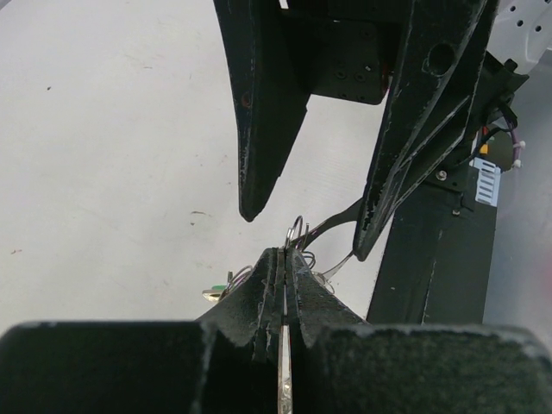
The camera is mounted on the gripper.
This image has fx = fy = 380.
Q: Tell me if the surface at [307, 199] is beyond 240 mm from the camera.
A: yes
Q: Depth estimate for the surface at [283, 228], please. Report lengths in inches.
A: 18.5
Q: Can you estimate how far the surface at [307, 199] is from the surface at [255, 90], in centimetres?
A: 34.2
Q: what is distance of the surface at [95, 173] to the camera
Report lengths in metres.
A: 0.501
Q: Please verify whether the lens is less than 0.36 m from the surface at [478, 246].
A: no
